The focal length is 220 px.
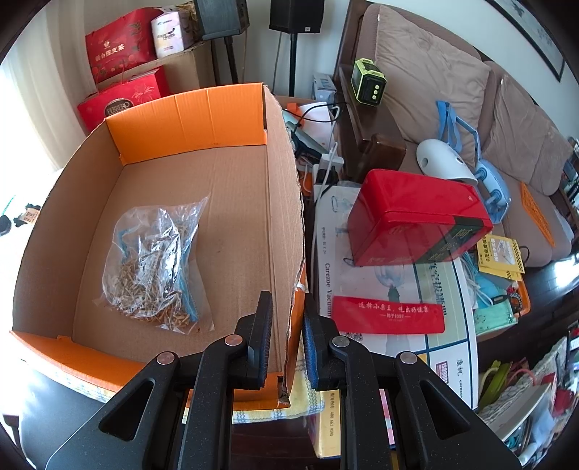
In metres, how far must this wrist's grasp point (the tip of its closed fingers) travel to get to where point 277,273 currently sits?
0.052

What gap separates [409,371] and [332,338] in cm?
3.4

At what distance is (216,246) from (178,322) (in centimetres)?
8.0

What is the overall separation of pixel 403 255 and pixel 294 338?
0.238 meters

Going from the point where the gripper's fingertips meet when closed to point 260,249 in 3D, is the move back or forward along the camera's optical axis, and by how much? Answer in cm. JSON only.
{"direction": "forward", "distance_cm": 7.5}

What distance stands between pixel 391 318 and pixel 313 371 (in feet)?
0.748

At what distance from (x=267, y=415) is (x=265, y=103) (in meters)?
0.322

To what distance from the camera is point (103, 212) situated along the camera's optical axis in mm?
224

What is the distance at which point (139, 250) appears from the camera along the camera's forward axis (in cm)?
16.6

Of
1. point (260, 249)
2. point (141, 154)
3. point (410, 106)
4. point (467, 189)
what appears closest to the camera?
point (260, 249)

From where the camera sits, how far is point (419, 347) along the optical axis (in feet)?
0.769

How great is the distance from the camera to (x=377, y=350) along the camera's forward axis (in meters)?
0.235

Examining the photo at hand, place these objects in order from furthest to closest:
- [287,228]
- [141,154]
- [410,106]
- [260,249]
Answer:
[410,106] → [141,154] → [260,249] → [287,228]

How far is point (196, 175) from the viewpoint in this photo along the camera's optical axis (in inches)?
10.00

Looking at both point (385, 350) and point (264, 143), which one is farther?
point (264, 143)

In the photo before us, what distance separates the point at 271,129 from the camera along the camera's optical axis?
0.224 meters

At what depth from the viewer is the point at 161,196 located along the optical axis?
23.7 cm

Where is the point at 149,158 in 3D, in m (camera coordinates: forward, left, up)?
(0.272, 0.201, 0.123)

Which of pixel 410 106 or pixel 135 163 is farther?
pixel 410 106

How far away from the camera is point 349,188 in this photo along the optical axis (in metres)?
0.369

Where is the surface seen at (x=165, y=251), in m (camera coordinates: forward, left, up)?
(0.168, 0.099, -0.010)

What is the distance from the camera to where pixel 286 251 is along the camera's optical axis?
145 mm

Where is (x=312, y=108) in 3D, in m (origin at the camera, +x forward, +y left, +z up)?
(0.630, -0.090, 0.429)

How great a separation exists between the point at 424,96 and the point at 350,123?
0.396 metres

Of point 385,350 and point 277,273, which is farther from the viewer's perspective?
point 385,350

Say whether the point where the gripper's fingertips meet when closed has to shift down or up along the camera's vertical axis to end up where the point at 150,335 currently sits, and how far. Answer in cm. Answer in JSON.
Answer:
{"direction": "down", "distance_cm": 4.7}

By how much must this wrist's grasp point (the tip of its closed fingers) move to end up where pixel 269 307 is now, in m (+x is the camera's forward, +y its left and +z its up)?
(-0.029, 0.008, 0.005)
